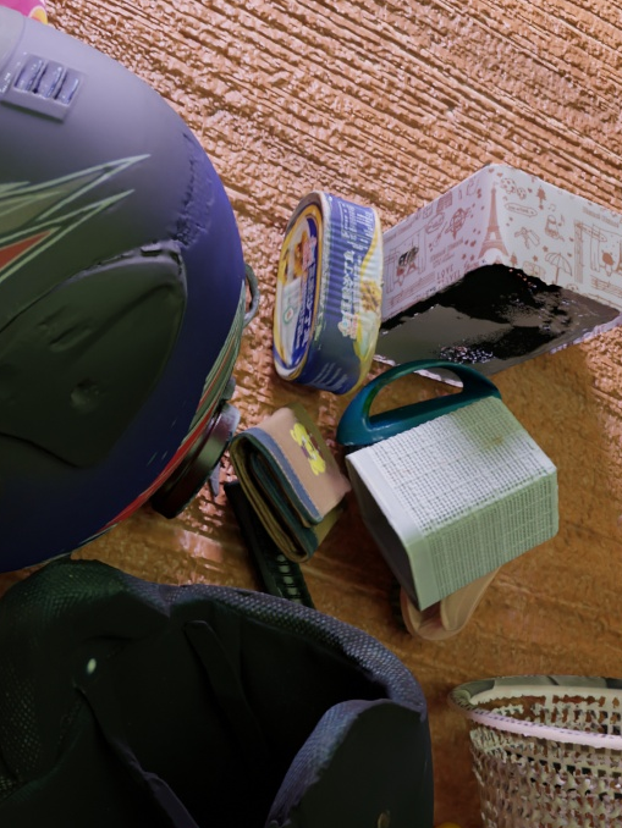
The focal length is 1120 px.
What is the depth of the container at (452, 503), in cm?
74.2
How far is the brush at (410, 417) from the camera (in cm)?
81.5
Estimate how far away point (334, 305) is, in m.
0.776
